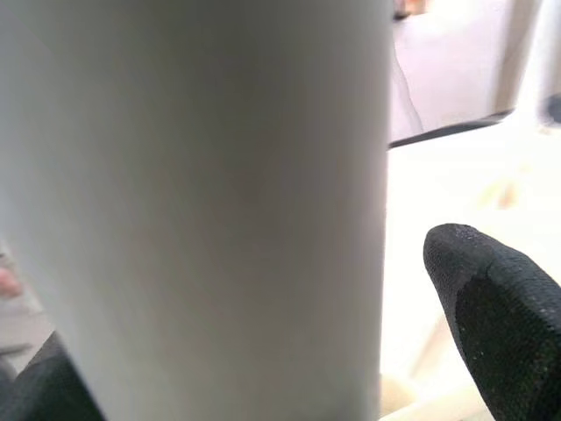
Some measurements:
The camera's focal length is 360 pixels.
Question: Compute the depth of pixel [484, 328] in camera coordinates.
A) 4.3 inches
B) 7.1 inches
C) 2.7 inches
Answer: C

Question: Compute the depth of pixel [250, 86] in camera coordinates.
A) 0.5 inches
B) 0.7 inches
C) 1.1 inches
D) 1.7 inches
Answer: D

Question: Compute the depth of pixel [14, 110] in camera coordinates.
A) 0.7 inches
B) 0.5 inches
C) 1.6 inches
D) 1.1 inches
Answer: C

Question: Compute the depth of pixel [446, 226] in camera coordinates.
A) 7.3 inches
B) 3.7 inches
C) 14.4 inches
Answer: B

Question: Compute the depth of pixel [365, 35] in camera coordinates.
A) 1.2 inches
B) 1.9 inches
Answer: B

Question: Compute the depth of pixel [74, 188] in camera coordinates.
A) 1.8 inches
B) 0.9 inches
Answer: A

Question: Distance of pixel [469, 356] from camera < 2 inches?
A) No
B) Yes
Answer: A

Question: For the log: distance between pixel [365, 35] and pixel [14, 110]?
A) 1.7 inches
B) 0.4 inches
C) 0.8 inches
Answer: A

